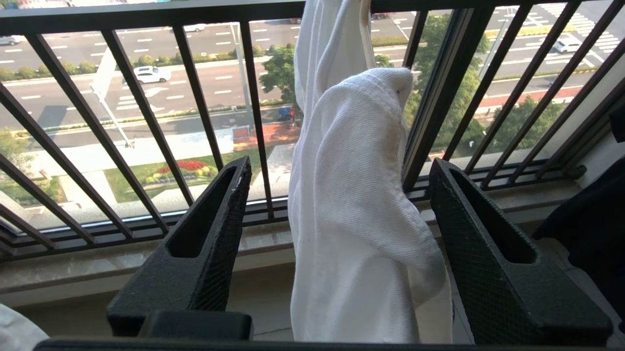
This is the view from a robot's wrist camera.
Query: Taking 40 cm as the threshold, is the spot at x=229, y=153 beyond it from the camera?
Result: Yes.
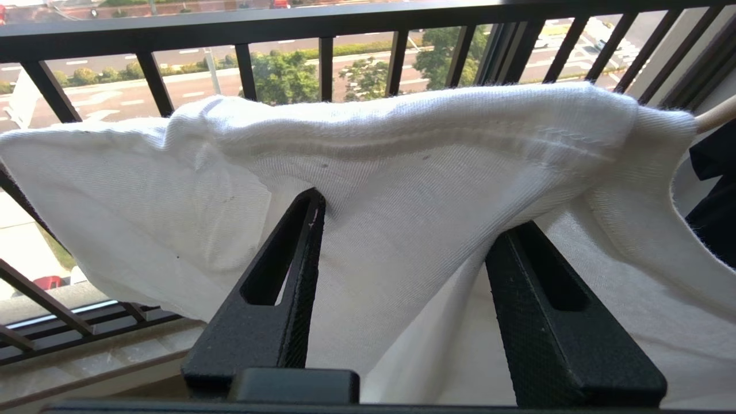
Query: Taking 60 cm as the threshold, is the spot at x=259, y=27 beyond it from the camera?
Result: No.
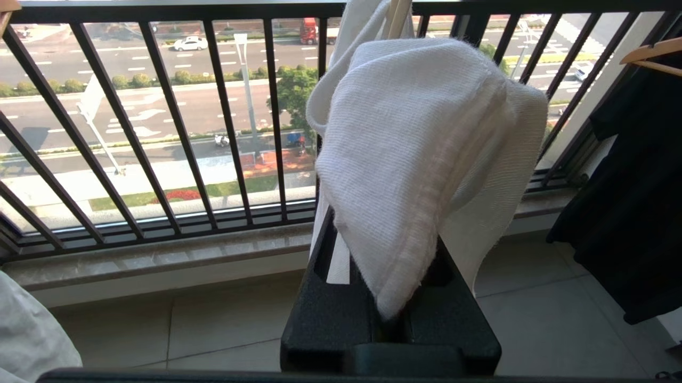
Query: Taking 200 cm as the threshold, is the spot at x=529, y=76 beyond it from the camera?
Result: No.
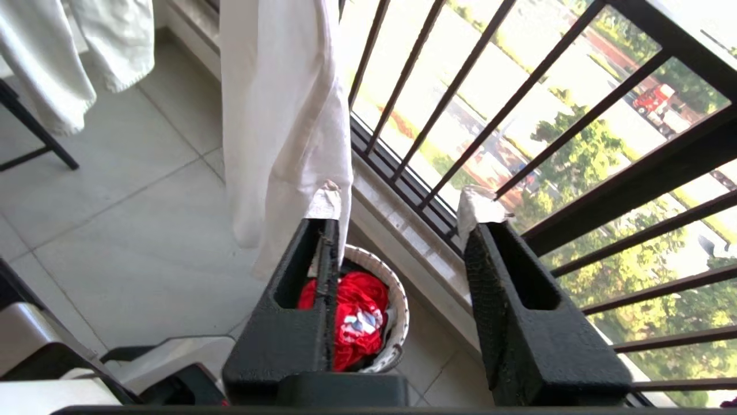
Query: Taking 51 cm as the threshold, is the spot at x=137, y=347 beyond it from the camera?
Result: Yes.
